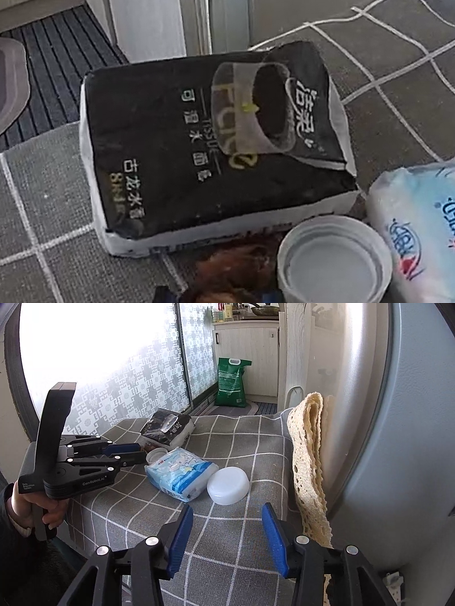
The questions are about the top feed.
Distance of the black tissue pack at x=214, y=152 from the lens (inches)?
5.3 inches
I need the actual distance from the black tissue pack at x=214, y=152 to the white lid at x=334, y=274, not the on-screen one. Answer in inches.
1.8 inches
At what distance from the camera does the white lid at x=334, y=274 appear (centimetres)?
12.5 centimetres
